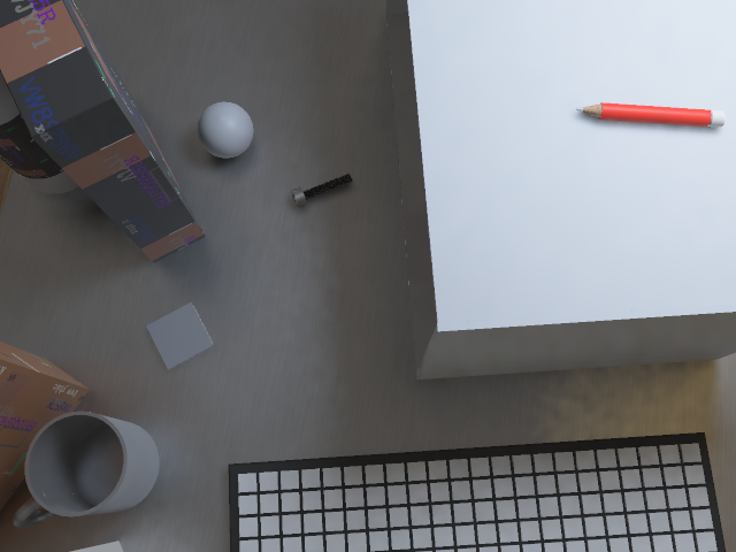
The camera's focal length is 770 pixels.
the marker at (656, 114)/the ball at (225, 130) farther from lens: The ball
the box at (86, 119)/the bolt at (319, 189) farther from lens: The bolt
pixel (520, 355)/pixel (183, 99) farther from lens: Pixel (183, 99)
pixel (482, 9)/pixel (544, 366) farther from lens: Pixel (544, 366)
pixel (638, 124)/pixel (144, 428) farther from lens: Pixel (144, 428)
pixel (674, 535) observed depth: 67.8 cm
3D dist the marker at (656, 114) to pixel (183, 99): 48.5 cm
